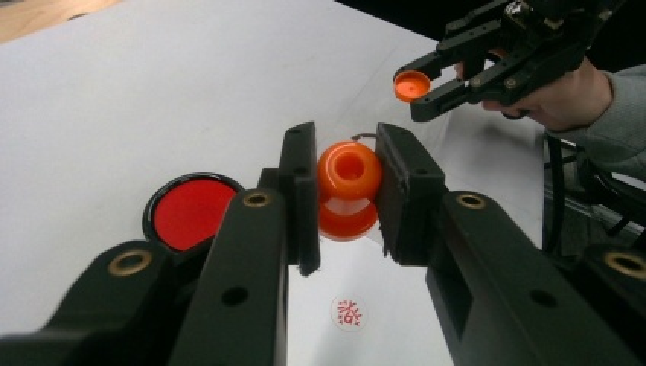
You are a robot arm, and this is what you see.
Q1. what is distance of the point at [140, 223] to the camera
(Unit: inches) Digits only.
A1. 8.5

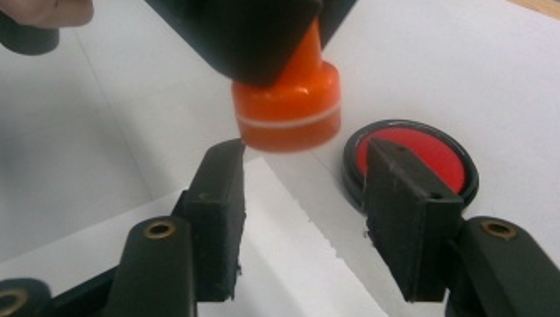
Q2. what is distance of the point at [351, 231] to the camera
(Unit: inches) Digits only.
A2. 7.0

